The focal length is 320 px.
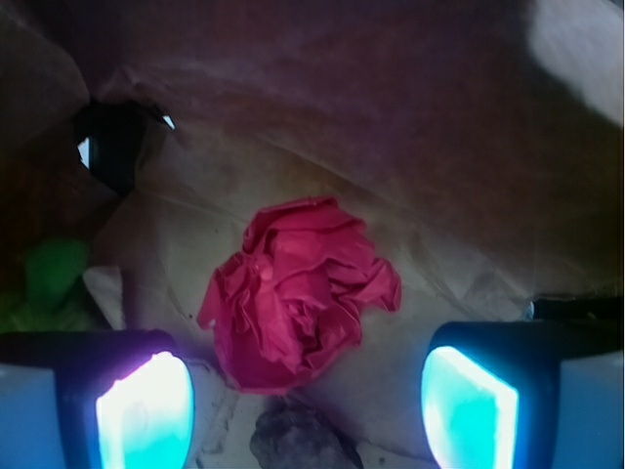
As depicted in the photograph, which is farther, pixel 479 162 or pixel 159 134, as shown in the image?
pixel 159 134

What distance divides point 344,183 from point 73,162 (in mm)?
95

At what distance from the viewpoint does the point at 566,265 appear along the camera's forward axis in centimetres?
8.6

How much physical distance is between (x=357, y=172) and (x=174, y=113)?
2.44 inches

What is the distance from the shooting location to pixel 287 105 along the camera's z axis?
0.279 feet

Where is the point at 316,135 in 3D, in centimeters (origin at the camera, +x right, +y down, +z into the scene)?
(0.6, -3.1, 9.8)

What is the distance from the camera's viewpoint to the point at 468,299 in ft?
0.375

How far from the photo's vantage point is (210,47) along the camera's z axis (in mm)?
68

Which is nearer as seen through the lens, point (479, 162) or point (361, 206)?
point (479, 162)

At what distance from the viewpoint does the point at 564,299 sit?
9.5cm

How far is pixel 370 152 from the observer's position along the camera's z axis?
0.314 feet

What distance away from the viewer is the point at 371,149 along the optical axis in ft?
0.309

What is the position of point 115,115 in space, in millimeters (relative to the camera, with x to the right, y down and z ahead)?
(-61, -41, 105)

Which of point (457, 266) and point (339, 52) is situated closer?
point (339, 52)

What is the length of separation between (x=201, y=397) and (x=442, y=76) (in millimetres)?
120

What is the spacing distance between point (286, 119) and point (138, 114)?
5.3cm

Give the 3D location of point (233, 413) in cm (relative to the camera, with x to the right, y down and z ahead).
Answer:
(-2.2, 6.2, 11.1)

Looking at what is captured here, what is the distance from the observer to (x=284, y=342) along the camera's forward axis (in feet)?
0.269

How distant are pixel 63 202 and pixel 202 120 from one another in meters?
0.059

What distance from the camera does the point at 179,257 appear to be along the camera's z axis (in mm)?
120

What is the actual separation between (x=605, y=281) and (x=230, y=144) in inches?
4.79
